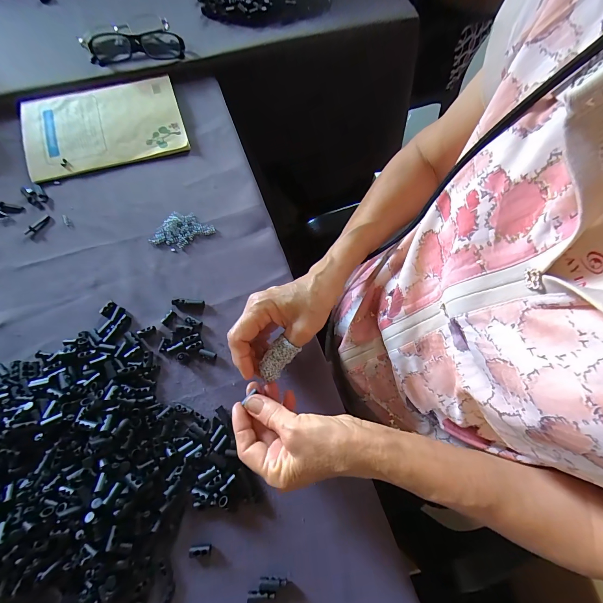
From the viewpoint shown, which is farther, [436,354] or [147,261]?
[147,261]

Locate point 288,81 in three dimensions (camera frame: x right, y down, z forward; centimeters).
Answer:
(-2.5, -41.5, 57.6)

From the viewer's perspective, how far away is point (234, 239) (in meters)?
0.388

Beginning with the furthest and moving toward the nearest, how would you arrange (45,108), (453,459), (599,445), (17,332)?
(45,108)
(17,332)
(453,459)
(599,445)

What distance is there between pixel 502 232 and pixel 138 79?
21.79 inches

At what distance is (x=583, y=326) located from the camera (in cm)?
15.1

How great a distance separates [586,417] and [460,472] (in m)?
0.113

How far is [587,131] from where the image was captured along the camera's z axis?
0.422 ft

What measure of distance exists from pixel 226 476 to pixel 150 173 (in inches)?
15.22

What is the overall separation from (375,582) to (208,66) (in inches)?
27.56

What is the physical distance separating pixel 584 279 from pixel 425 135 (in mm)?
258

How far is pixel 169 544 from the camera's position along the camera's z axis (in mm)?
275

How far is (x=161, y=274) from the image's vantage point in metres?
0.368

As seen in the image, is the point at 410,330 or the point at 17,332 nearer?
the point at 410,330

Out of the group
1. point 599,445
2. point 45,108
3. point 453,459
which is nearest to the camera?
point 599,445

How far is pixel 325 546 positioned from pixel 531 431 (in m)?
0.208

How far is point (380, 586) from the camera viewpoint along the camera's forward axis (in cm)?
27.0

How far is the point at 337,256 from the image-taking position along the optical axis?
30.6 centimetres

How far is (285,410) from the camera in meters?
0.257

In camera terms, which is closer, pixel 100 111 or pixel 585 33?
pixel 585 33

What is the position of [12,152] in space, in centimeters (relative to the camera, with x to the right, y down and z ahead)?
(-41.0, -21.1, 43.2)

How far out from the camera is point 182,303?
0.350m

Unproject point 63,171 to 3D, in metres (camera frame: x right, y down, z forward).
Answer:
(-0.318, -0.174, 0.408)
